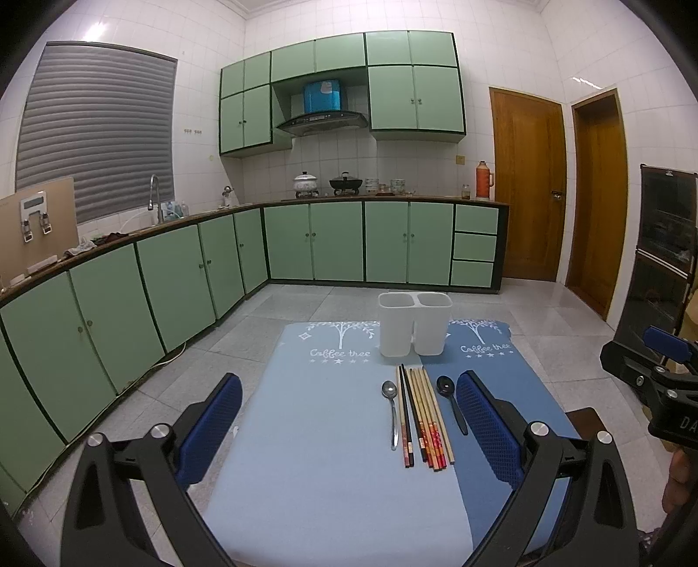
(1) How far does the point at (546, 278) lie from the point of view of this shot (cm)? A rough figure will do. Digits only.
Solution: 241
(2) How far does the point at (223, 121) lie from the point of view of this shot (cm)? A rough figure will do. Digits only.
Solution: 208
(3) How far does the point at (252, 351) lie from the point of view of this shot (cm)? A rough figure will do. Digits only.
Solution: 149
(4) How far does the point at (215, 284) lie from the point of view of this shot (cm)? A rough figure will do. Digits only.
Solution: 172
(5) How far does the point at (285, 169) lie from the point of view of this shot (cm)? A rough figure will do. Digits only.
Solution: 260
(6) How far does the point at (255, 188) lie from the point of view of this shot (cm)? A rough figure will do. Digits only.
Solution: 275
